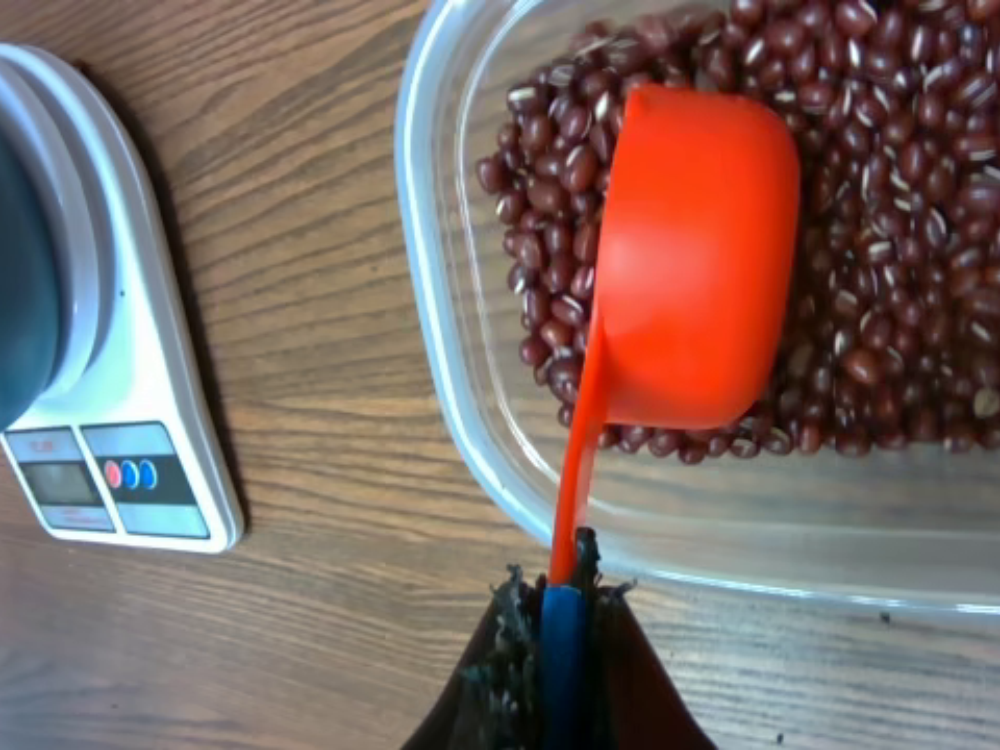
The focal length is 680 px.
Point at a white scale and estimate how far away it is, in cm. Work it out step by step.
Location: (111, 446)
Opposite edges: (2, 44), (140, 546)
Size in the image = sqrt((140 - 2)^2 + (546 - 44)^2) = 521 px
Real size: about 21.5 cm
Depth = focal length * real size / size in the image = 680 * 21.5 / 521 = 28.1 cm
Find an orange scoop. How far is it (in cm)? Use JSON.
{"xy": [694, 263], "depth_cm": 10.9}
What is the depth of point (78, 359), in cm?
26.4
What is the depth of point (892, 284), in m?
0.14
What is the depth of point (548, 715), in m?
0.06
